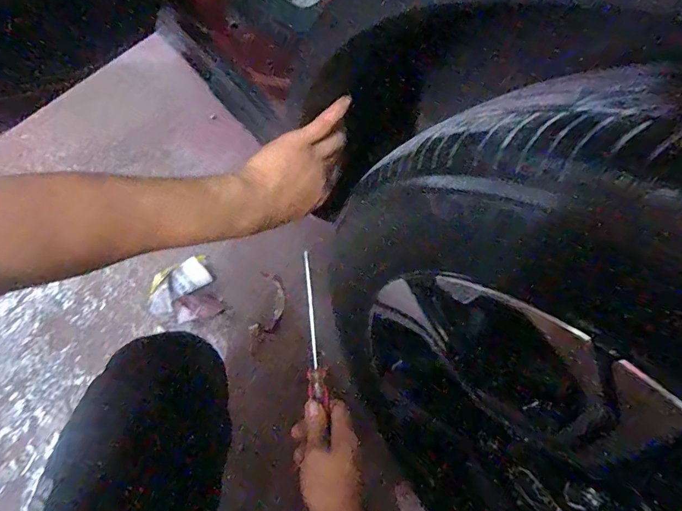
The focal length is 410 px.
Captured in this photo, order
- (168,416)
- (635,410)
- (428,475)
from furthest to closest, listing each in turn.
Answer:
(168,416)
(428,475)
(635,410)

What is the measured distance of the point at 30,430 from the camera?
74.3cm

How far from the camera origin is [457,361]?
1.416 ft

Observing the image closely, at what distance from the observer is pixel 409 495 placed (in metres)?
0.413

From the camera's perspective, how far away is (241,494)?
0.445 meters

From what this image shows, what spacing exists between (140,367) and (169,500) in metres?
0.141

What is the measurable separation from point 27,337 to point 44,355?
0.060 meters

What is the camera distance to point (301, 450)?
1.504 ft

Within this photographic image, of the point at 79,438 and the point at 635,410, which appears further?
the point at 79,438

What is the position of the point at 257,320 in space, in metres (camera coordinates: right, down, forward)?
(-0.184, 0.142, 0.904)

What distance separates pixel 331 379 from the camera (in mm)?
476

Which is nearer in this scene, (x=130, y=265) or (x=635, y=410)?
(x=635, y=410)

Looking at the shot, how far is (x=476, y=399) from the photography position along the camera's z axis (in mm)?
417

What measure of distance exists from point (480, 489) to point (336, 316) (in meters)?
0.216

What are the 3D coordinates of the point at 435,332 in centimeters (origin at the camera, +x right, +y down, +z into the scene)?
(9.9, 8.1, 44.7)

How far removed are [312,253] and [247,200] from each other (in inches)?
5.54

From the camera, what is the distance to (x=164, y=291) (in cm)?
87.9

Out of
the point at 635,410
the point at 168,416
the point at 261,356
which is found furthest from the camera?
the point at 261,356

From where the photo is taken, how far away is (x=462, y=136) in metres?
0.435

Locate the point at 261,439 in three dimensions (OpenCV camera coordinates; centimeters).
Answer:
(-9.0, 20.6, 46.8)

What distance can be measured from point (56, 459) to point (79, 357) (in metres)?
0.467

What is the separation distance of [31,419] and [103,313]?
0.226 metres

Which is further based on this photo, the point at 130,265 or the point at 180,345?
the point at 130,265
